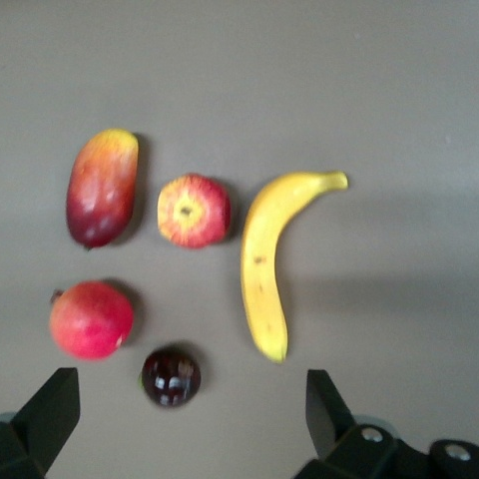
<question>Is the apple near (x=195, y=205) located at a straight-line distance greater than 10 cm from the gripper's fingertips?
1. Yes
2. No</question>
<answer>1</answer>
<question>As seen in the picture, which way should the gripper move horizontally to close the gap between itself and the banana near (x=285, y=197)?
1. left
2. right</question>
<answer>2</answer>
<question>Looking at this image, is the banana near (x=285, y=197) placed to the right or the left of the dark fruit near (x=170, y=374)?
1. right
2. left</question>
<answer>1</answer>
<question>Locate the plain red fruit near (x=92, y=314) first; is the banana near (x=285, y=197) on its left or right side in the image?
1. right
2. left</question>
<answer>1</answer>
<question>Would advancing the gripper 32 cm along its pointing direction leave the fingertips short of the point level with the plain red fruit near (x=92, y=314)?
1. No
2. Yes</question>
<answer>1</answer>
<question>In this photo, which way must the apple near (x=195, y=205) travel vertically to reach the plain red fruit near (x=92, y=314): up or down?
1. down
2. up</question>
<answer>1</answer>
